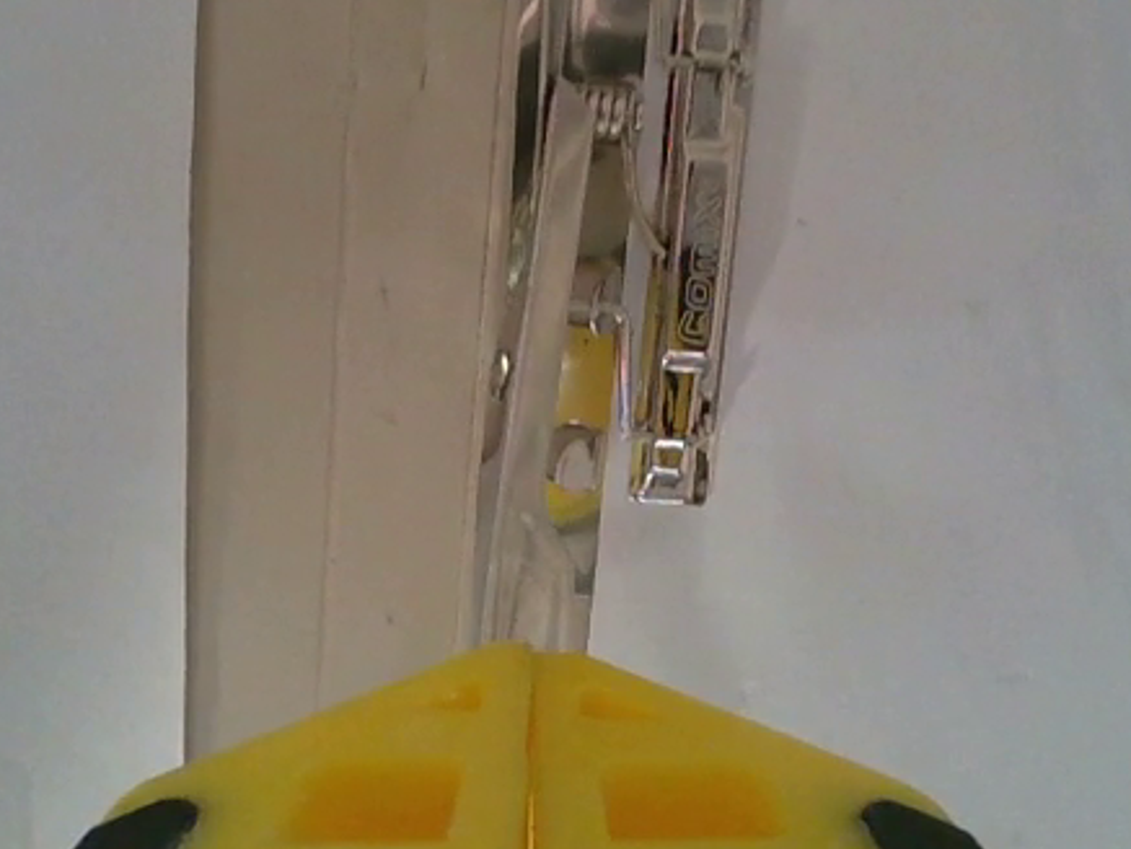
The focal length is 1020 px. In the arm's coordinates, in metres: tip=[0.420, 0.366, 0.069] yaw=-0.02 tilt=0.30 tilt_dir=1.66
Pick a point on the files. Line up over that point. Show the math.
Files: pixel (348, 247)
Where the gripper would land: (547, 521)
Gap right in the image ≈ -0.027 m
Gap up in the image ≈ 0.038 m
Image right, in the arm's axes = (cos(yaw), sin(yaw)) = (cos(-0.02), sin(-0.02)) = (1.000, -0.020)
Image up, in the arm's axes = (-sin(yaw), cos(yaw)) = (0.020, 1.000)
Move = gap right * image right + gap up * image up = -0.027 * (1.000, -0.020) + 0.038 * (0.020, 1.000) = (-0.026, 0.039) m
Target = tip + move = (0.420, 0.366) + (-0.026, 0.039) = (0.394, 0.405) m
Distance to move = sqrt((-0.026)^2 + 0.039^2) = 0.047 m
Lined up before moving (within 0.02 m)? 0.047 >= 0.02, so no
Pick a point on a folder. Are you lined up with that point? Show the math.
Folder: pixel (348, 143)
Where the gripper would land: (547, 521)
Gap right in the image ≈ -0.026 m
Gap up in the image ≈ 0.051 m
Image right, in the arm's axes = (cos(yaw), sin(yaw)) = (cos(-0.02), sin(-0.02)) = (1.000, -0.020)
Image up, in the arm's axes = (-sin(yaw), cos(yaw)) = (0.020, 1.000)
Move = gap right * image right + gap up * image up = -0.026 * (1.000, -0.020) + 0.051 * (0.020, 1.000) = (-0.025, 0.052) m
Target = tip + move = (0.420, 0.366) + (-0.025, 0.052) = (0.395, 0.418) m
Distance to move = sqrt((-0.025)^2 + 0.052^2) = 0.058 m
Lined up (within 0.02 m)? 0.058 >= 0.02, so no
